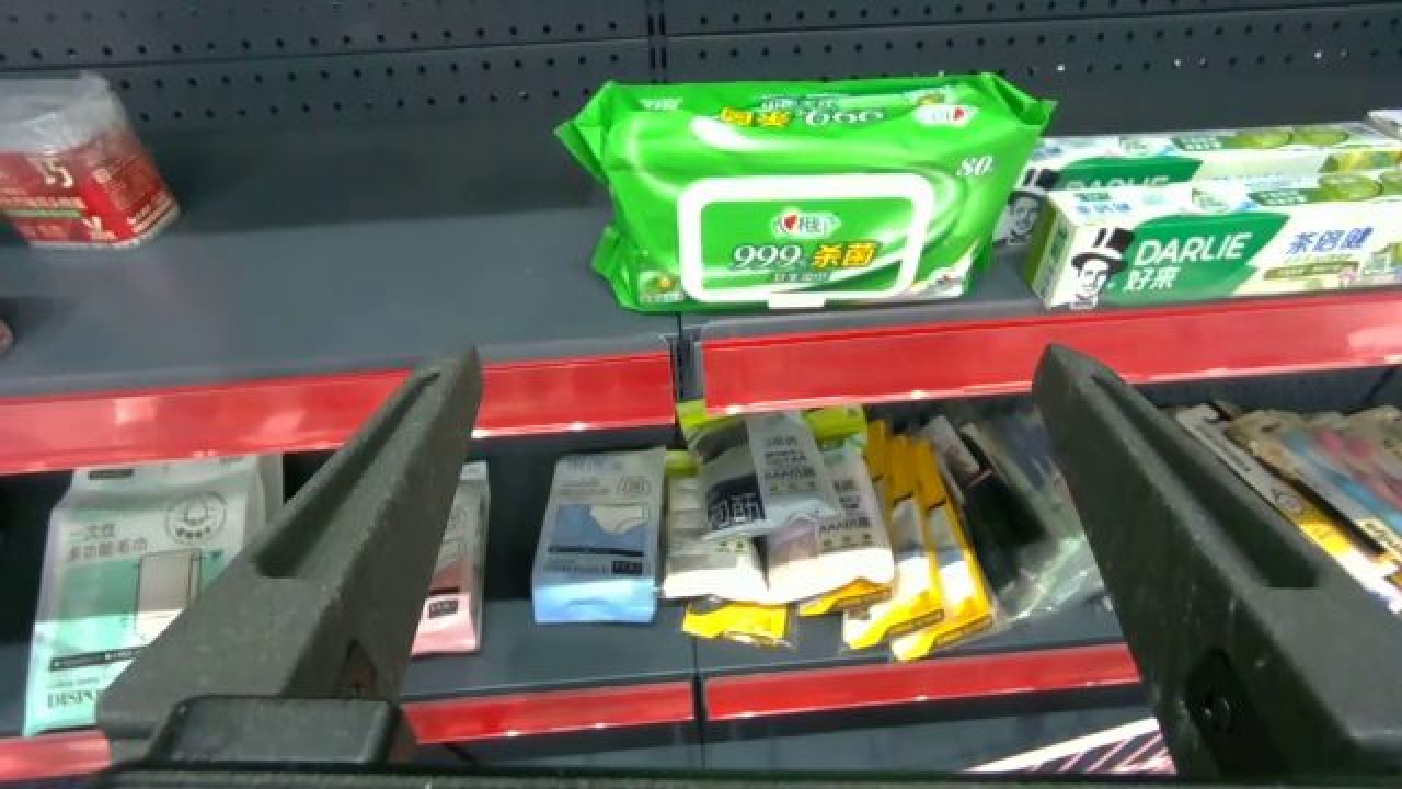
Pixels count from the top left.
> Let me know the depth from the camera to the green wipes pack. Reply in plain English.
Somewhere near 271 millimeters.
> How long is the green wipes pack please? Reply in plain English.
Roughly 154 millimeters at its longest.
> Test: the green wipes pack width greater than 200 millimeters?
no
